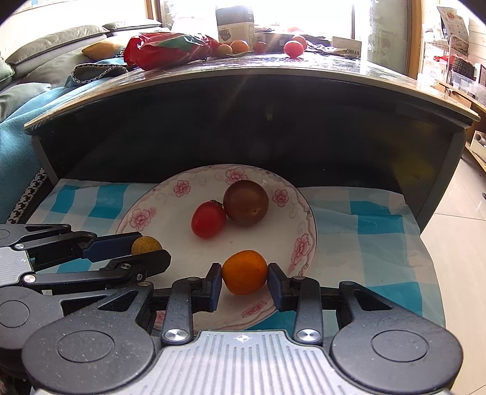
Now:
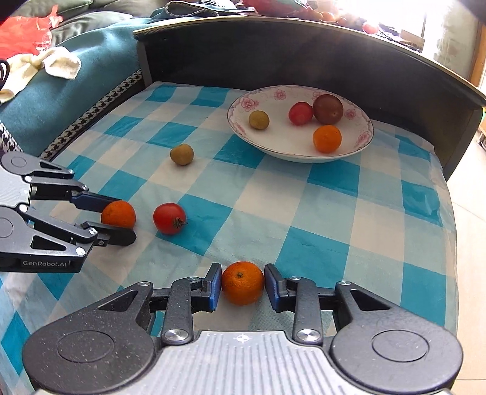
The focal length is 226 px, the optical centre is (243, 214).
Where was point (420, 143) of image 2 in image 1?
[386, 202]
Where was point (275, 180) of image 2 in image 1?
hidden
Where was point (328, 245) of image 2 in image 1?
out of view
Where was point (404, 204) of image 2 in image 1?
hidden
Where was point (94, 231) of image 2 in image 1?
moved
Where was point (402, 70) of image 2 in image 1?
[349, 107]
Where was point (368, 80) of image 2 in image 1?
[300, 136]
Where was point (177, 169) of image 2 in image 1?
hidden
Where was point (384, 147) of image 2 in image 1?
[336, 234]
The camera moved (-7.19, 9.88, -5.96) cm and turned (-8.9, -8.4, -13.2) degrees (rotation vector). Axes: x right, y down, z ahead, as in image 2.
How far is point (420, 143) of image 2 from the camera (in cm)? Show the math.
In image 1: (386, 202)
Lens distortion: too large to triangulate
Depth by eye: about 24.2 cm
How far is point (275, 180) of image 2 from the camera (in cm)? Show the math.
In image 1: hidden, so can't triangulate
Depth by eye: about 22.1 cm
